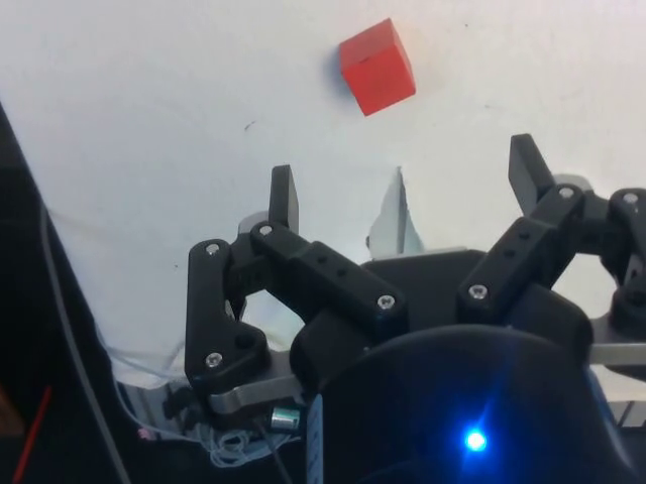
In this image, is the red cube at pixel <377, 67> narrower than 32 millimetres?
no
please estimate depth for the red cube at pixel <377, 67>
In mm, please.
The red cube at pixel <377, 67> sits about 498 millimetres away.
